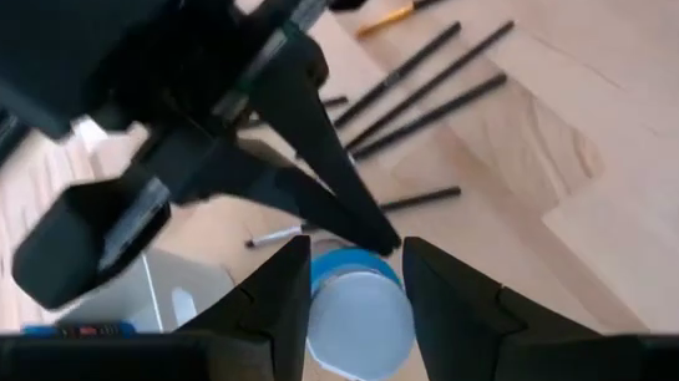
| pixel (396, 121) distance from pixel (442, 197) (millimetres) | 60 |
| straight-line distance pixel (355, 304) to pixel (304, 306) (millimetres) | 15 |
| spatial distance pixel (178, 203) to pixel (394, 288) (millimetres) | 76 |
| distant one of pixel (394, 288), pixel (442, 197) | pixel (442, 197) |
| nearer of pixel (396, 121) and pixel (355, 304) | pixel (355, 304) |
| pixel (277, 283) depth value (millimetres) | 77 |
| pixel (178, 203) depth estimate (millimetres) | 131 |
